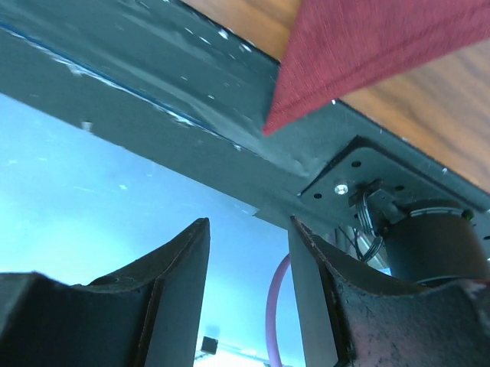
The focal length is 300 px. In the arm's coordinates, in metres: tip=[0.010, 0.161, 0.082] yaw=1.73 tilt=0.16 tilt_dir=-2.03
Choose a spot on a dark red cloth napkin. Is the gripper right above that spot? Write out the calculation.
Dark red cloth napkin: pixel (349, 43)
Spot straight below the gripper: (263, 136)
Error right in the image ≈ 0.043 m
Error up in the image ≈ 0.063 m
Image right, in the arm's axes = (cos(yaw), sin(yaw)) = (cos(1.73), sin(1.73)) = (-0.159, 0.987)
Image up, in the arm's axes = (-sin(yaw), cos(yaw)) = (-0.987, -0.159)
Move = error right × image right + error up × image up = 0.043 × (-0.159, 0.987) + 0.063 × (-0.987, -0.159) = (-0.069, 0.032) m
Goal = tip + move = (0.010, 0.161) + (-0.069, 0.032) = (-0.059, 0.193) m
Distance to move = √((-0.069)² + 0.032²) = 0.076 m
Lined up (within 0.02 m)? 0.076 ≥ 0.02, so no
